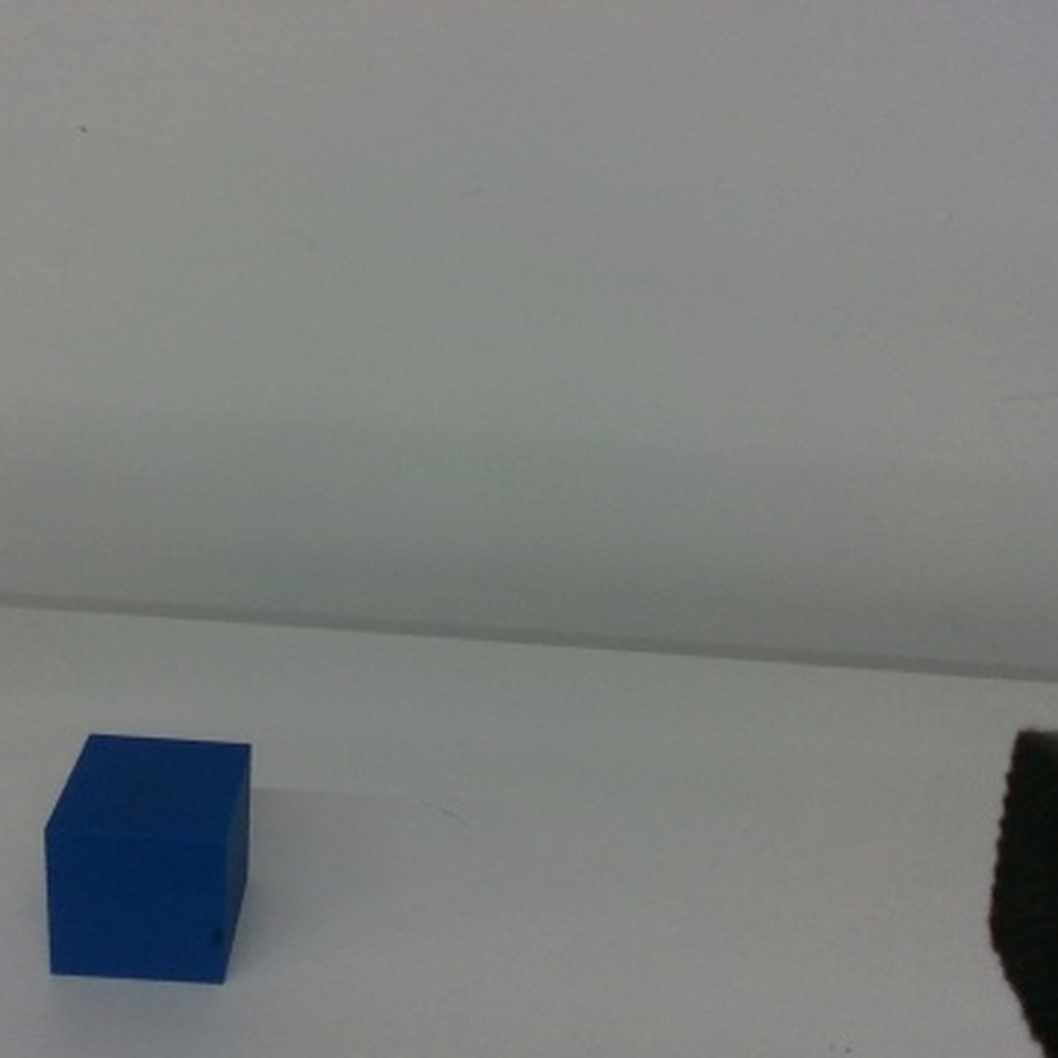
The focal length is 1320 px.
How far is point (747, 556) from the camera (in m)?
0.656
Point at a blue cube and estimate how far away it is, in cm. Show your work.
Pixel: (151, 821)
Opposite edges: (138, 975), (152, 738)
Span in the image = √((152 − 138)² + (975 − 738)²) = 237 px
Physical span ≈ 7.0 cm
Distance from the camera = focal length × physical span ÷ span in the image = 1320 × 7.0 ÷ 237 = 39.0 cm
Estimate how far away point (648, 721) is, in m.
0.557
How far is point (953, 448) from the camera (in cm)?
63.4
